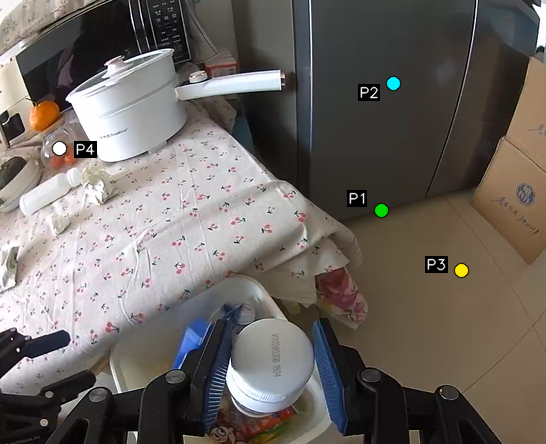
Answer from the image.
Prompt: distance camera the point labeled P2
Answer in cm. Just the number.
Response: 43.0

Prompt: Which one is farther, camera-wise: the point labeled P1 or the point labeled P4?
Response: point labeled P1

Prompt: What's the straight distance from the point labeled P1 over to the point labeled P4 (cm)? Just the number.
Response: 89.0

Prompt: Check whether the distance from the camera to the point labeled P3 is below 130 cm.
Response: yes

